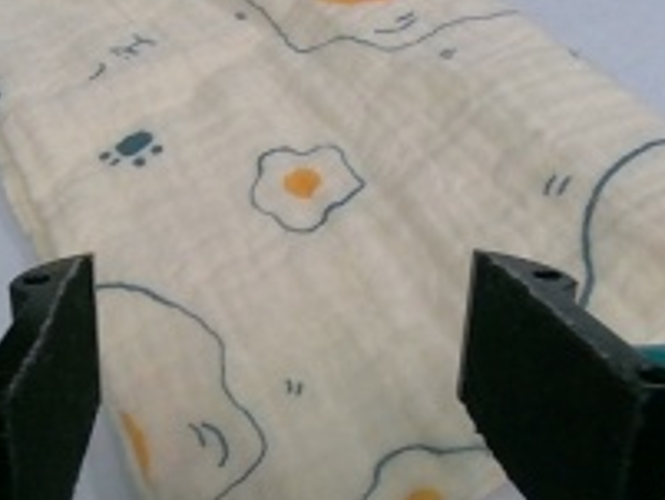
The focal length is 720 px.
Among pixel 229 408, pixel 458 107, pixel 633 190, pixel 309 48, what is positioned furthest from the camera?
pixel 309 48

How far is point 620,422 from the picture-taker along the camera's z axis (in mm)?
74

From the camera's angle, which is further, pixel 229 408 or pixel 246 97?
pixel 246 97

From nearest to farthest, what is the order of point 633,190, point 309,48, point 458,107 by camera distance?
point 633,190 < point 458,107 < point 309,48

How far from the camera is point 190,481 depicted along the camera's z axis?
13.5 cm

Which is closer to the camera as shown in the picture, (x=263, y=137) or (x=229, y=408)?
(x=229, y=408)

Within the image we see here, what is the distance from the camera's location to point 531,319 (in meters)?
0.090

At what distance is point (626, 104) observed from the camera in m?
0.181

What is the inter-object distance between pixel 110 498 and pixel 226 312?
1.87 inches

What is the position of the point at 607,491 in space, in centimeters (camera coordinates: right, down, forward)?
(2.7, 2.4, 7.6)

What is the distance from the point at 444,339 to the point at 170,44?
5.24 inches

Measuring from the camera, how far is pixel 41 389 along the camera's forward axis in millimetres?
73

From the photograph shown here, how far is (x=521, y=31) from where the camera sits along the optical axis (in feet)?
0.655

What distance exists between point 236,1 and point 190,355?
0.442ft

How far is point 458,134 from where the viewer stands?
19.2 cm

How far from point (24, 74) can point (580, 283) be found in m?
0.167

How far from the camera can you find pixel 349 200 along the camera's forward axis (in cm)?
18.2

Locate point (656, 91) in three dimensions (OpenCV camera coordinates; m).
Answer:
(0.081, -0.040, 0.201)

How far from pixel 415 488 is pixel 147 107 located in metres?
0.131

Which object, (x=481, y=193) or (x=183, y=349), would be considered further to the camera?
(x=481, y=193)

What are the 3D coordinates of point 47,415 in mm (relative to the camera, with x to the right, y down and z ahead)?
(-31, 18, 74)

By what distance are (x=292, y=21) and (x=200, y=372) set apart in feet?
0.398

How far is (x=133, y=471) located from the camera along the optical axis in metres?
0.133
